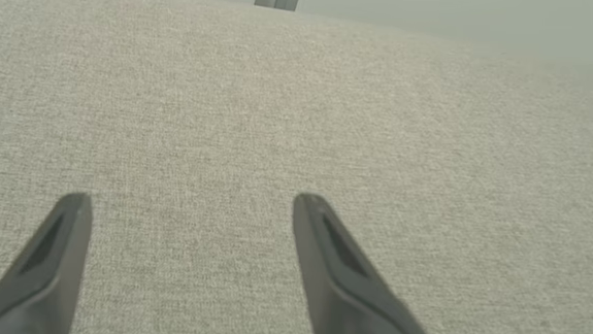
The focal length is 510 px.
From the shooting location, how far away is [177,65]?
0.313 metres

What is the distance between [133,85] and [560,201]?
0.246m

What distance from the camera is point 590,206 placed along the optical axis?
315 mm

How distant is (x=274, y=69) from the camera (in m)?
0.343

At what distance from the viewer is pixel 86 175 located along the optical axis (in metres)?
0.215

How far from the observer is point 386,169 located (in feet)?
0.938

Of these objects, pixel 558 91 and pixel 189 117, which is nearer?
pixel 189 117

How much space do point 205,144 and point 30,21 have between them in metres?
0.167

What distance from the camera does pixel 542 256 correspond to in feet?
0.886

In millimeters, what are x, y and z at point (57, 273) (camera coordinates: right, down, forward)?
(-38, 17, 74)

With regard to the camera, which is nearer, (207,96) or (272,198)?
(272,198)

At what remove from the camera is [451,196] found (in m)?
0.283

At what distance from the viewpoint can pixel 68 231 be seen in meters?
0.083

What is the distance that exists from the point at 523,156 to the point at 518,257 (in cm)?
9.6

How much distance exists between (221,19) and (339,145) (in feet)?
0.572

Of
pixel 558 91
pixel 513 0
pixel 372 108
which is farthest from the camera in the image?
pixel 513 0

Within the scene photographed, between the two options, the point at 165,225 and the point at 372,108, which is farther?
the point at 372,108

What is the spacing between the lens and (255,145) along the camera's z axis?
0.269 m

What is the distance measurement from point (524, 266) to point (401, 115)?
0.382 ft

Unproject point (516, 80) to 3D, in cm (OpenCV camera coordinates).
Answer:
(16.9, -6.8, 44.4)

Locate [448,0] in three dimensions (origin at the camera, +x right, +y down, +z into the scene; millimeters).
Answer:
(229, -260, 857)

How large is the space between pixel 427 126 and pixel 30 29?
26.1 cm

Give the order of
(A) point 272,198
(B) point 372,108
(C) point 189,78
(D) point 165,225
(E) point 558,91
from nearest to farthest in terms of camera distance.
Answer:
(D) point 165,225 < (A) point 272,198 < (C) point 189,78 < (B) point 372,108 < (E) point 558,91
